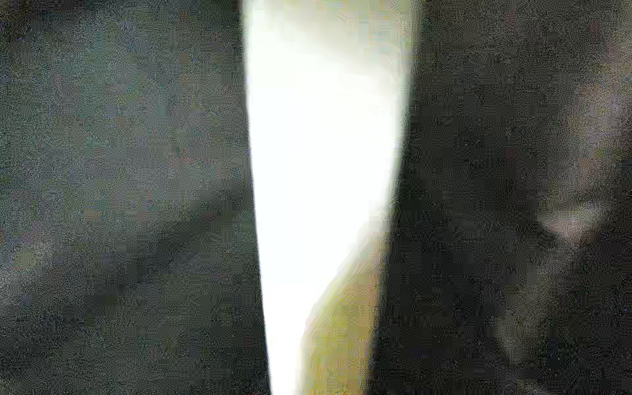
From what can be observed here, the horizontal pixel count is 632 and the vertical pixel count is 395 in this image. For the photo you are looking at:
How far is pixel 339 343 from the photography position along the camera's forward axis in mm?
73

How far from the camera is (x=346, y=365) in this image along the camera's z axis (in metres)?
0.072

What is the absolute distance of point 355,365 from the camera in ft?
0.240

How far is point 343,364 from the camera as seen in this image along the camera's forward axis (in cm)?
6.6
